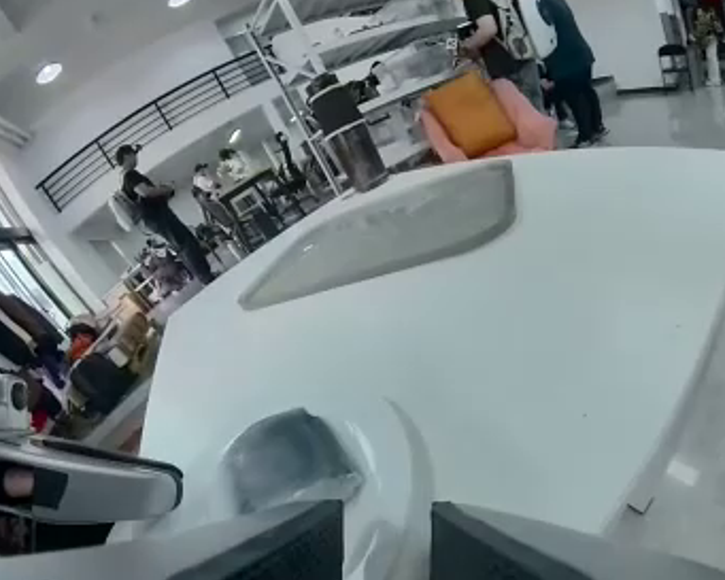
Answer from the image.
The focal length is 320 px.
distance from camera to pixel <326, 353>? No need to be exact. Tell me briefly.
Roughly 9 in from the viewpoint.
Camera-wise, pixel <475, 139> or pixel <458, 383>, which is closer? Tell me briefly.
Looks like pixel <458, 383>.
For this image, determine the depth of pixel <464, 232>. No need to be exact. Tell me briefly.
About 11 in.
